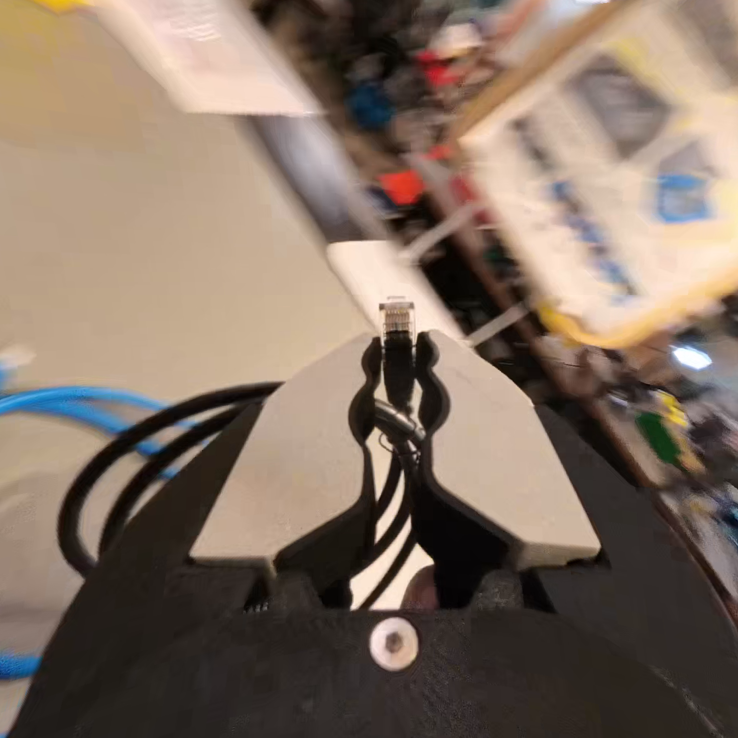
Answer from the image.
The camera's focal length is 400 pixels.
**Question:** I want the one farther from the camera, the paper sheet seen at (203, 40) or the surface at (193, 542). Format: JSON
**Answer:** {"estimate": "paper sheet seen at (203, 40)"}

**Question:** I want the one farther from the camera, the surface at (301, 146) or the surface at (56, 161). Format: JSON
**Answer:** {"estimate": "surface at (301, 146)"}

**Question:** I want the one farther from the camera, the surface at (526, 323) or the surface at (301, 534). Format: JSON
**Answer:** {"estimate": "surface at (526, 323)"}

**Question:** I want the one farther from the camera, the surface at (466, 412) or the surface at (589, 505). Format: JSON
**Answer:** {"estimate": "surface at (466, 412)"}

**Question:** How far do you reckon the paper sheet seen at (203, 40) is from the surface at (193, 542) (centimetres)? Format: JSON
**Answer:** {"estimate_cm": 61.8}

